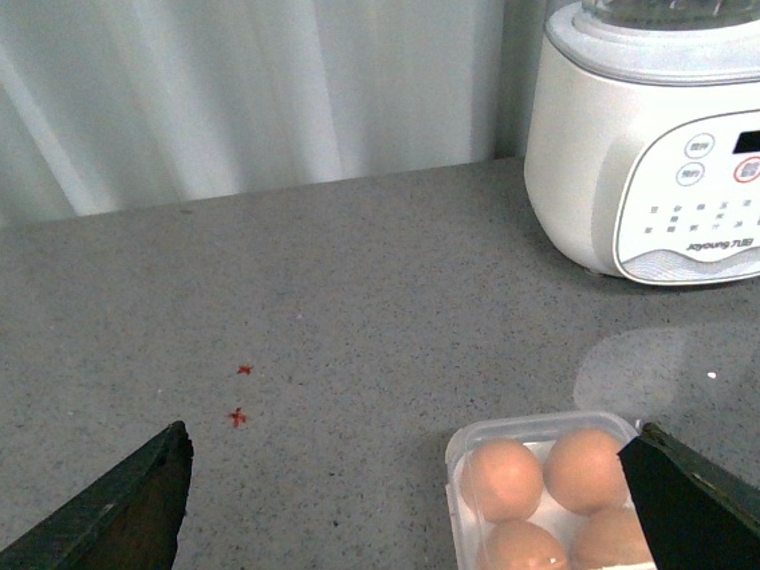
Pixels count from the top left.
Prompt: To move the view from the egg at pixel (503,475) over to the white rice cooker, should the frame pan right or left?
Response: right

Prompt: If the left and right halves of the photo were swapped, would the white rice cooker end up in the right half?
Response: no

